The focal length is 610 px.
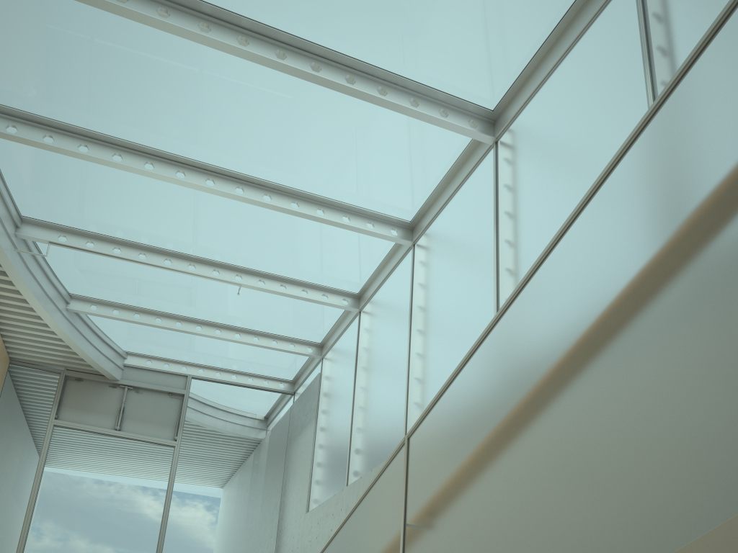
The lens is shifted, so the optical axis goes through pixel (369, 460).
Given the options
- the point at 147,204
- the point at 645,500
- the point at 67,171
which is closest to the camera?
the point at 645,500

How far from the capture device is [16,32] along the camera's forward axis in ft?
16.1

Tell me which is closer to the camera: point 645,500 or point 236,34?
point 645,500

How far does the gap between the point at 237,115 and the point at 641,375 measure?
563 centimetres

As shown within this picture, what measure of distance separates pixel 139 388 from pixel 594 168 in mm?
8558

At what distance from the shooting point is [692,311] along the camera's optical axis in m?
1.20

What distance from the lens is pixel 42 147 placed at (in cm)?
578

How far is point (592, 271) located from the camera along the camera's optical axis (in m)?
1.51

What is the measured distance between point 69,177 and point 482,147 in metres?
4.31

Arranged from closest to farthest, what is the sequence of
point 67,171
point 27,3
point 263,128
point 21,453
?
1. point 27,3
2. point 263,128
3. point 67,171
4. point 21,453

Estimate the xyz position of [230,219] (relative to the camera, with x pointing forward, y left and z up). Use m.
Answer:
(7.14, 1.62, 2.80)

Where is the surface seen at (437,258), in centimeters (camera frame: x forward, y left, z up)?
(647, -72, 212)

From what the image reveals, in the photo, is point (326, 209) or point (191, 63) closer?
point (191, 63)

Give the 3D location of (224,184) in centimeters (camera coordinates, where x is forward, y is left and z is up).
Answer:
(641, 151, 288)

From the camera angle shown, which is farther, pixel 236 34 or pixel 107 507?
pixel 107 507

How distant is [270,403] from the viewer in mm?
11500

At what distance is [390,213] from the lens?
7001mm

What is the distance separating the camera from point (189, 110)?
5.64 m

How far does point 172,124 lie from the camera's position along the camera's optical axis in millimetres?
5806

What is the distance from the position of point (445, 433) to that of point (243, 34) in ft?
14.7

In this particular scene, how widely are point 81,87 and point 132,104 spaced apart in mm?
426

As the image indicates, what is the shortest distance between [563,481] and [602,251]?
1.86ft

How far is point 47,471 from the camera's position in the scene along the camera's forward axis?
9.70 metres
